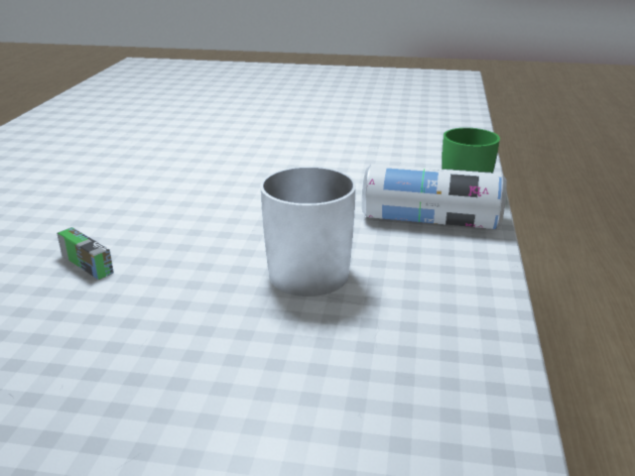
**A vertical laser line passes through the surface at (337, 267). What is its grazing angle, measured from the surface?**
4°.

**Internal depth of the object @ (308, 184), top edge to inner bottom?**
8.1 cm.

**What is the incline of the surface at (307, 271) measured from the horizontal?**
86°.

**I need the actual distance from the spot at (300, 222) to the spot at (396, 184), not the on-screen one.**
15.8 cm.

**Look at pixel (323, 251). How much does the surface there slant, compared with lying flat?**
87°.

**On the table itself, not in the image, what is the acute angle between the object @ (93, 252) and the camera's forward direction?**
48°.

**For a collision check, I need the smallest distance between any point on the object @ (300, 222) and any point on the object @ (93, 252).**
13.1 cm.

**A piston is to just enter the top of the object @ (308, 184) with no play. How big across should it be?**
7.2 cm.

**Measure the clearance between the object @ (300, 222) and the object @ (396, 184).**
6.8 cm.

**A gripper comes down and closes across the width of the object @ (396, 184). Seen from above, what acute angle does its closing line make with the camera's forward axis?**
12°.

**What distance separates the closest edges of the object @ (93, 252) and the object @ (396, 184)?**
23.7 cm.

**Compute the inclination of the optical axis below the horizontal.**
28°.

